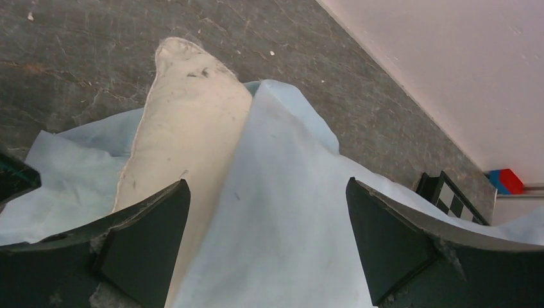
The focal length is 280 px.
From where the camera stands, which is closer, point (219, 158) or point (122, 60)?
point (219, 158)

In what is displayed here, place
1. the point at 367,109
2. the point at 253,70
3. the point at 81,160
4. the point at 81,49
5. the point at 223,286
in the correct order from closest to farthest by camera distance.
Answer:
the point at 223,286, the point at 81,160, the point at 81,49, the point at 253,70, the point at 367,109

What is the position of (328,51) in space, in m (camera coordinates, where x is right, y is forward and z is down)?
(0.101, 0.478, -0.179)

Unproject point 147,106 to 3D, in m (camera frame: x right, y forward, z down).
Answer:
(-0.100, 0.224, -0.039)

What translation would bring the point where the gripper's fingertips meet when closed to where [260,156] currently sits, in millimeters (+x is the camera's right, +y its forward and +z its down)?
(-5, 51, -16)

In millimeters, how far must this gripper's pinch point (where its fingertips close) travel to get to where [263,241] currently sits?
48

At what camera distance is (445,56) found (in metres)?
0.49

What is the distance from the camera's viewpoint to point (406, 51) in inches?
20.38

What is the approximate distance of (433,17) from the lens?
0.45 meters

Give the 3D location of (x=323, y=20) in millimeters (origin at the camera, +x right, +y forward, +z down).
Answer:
(92, 483, -234)

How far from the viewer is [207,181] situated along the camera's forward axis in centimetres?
18.4

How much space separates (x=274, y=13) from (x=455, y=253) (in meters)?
0.45

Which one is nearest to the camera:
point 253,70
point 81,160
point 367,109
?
point 81,160

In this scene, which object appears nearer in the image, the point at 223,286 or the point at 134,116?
the point at 223,286

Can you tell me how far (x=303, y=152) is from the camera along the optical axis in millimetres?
221

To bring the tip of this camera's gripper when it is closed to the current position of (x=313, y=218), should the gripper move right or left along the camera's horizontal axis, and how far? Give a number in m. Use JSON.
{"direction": "right", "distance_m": 0.032}

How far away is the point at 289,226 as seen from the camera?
0.617 ft

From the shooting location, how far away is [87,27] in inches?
12.30

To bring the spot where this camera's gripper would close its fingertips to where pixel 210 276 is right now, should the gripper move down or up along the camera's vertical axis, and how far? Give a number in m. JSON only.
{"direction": "down", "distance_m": 0.054}

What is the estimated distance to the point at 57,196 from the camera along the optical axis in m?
0.25

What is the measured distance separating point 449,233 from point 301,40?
0.43 metres

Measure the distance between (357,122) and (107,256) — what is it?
0.46 metres

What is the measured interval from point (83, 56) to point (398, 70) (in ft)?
1.74

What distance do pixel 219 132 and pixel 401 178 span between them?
0.43 metres

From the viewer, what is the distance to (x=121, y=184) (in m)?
0.21

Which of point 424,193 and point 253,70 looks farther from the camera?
point 424,193

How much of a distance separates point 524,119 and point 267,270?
609 millimetres
